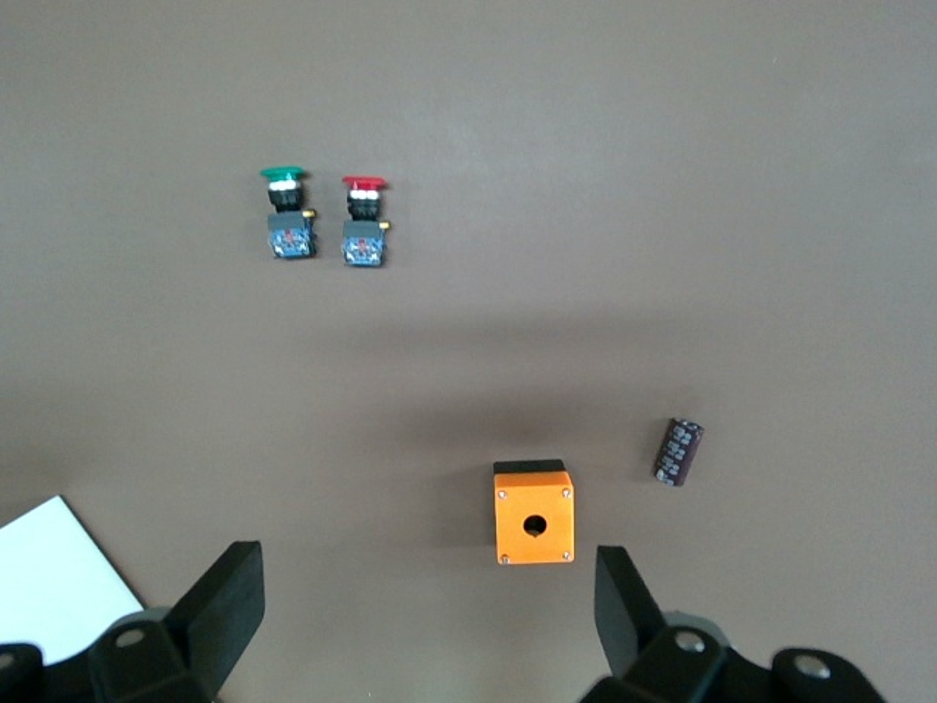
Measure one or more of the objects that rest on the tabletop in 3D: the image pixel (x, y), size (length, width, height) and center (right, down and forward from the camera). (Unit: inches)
orange box: [533, 498], [3.2, 2.8, 2.4], [2.4, 6.0, 21.8] in
black cylindrical capacitor: [682, 437], [2.5, 1.1, 1.1], [8.1, 3.8, 21.9] in

